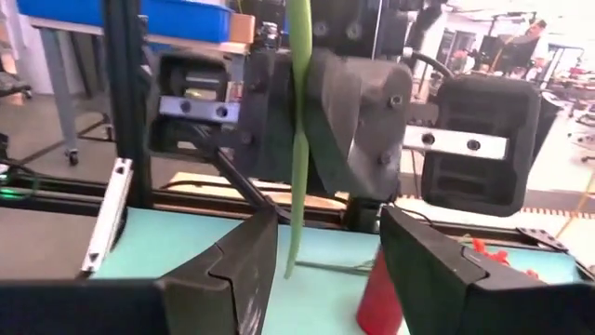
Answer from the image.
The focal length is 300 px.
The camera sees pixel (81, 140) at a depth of 259.9cm.
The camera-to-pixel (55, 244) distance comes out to 40.9cm.
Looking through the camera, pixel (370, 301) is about 34.0cm away.
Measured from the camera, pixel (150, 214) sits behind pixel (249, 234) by 37.4cm.
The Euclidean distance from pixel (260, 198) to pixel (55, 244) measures 28.7cm.
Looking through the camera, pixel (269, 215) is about 9.5cm away.
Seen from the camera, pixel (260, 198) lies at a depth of 46.4cm.
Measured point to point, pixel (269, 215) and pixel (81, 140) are 316.2cm apart.
